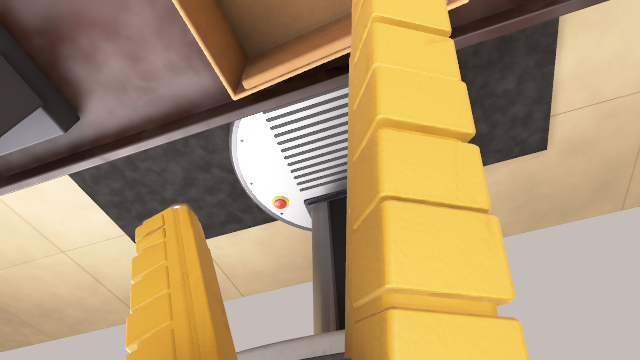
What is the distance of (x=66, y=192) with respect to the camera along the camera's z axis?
124.8cm

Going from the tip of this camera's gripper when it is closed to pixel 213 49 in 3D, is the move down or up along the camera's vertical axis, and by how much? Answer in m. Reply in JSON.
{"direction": "up", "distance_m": 0.070}

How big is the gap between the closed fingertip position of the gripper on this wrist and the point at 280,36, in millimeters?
150

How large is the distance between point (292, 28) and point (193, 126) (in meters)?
0.107

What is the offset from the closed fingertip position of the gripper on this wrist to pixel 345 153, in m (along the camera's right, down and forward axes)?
(0.060, -0.062, 0.724)

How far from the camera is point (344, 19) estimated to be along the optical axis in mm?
236

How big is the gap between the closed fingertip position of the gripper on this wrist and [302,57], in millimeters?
85

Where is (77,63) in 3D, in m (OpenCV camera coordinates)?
(-0.181, -0.087, 0.262)

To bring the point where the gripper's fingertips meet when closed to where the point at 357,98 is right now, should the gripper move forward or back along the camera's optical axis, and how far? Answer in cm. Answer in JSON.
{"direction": "back", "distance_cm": 7.2}

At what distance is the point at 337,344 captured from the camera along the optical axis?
0.334 metres

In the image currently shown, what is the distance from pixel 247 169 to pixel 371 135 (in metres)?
0.850

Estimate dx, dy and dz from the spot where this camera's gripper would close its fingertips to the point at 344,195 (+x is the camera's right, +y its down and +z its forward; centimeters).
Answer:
(6.2, 4.5, 78.5)

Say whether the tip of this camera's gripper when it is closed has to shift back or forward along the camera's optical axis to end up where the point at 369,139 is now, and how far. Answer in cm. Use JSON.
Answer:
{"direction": "back", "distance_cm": 8.3}

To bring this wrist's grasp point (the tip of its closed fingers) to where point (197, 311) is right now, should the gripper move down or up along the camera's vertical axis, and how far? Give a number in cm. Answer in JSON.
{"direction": "down", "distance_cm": 4.1}

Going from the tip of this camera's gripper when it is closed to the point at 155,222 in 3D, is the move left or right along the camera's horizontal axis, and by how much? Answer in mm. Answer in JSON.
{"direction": "left", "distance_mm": 67}

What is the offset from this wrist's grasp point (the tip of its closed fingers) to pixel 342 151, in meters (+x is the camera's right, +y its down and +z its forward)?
(0.052, -0.067, 0.720)

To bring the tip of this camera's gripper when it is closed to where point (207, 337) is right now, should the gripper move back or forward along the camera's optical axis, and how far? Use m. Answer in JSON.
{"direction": "back", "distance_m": 0.050}

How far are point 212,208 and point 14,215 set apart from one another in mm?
744

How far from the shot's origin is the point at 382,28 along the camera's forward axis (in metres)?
0.065

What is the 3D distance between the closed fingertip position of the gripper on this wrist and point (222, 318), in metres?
0.066
